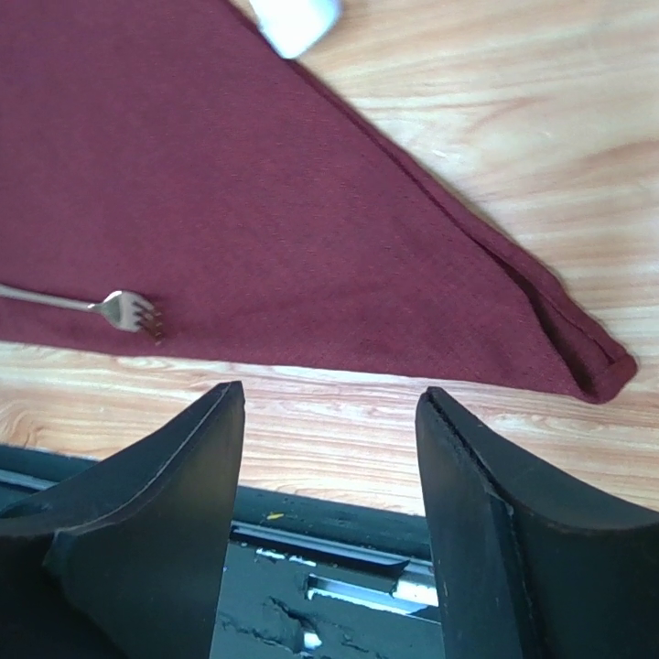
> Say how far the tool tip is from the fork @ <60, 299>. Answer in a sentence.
The straight-line distance between the gripper tips and the fork @ <60, 299> is 285 mm.
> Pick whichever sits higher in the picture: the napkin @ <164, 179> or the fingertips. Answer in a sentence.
The napkin @ <164, 179> is higher in the picture.
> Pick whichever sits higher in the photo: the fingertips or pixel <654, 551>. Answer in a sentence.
The fingertips are higher in the photo.
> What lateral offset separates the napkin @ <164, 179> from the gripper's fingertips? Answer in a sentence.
The left-right offset of the napkin @ <164, 179> with respect to the end effector is 88 mm left.
